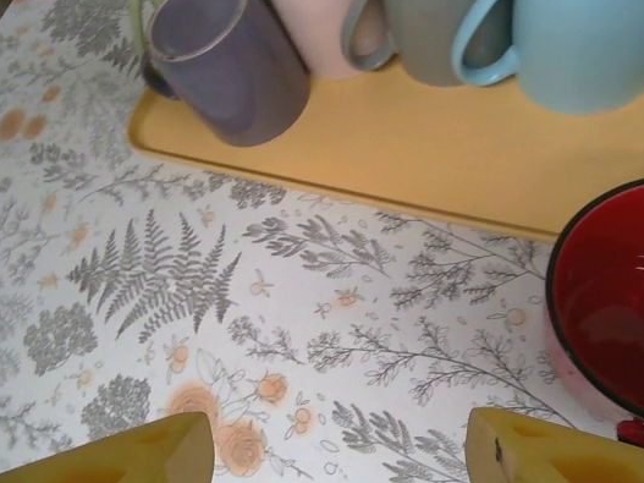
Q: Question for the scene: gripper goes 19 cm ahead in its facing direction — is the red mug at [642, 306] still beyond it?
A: no
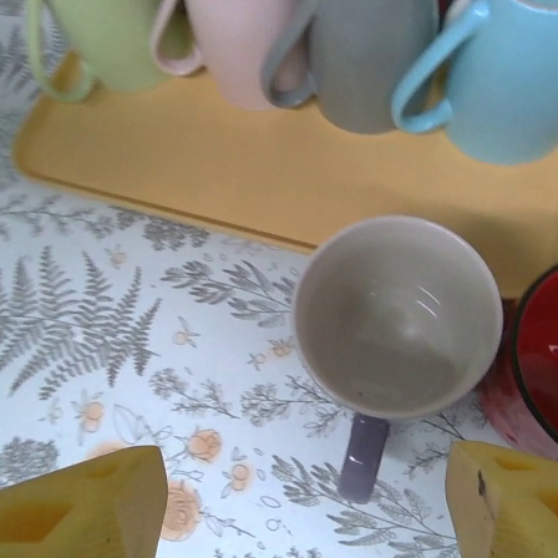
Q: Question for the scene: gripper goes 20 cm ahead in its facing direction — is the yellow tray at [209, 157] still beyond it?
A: yes
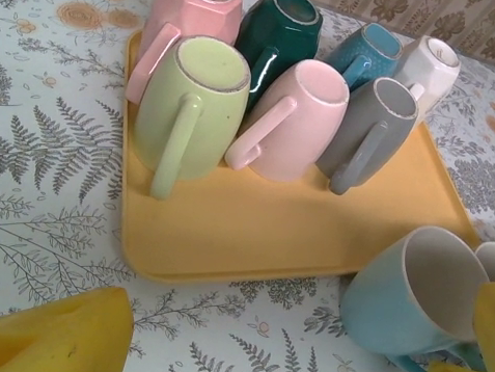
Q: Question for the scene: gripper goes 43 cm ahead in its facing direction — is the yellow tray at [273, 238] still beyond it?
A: no
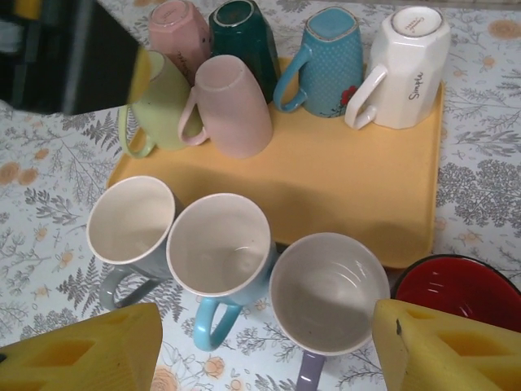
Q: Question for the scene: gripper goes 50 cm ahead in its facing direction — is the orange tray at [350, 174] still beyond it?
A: no
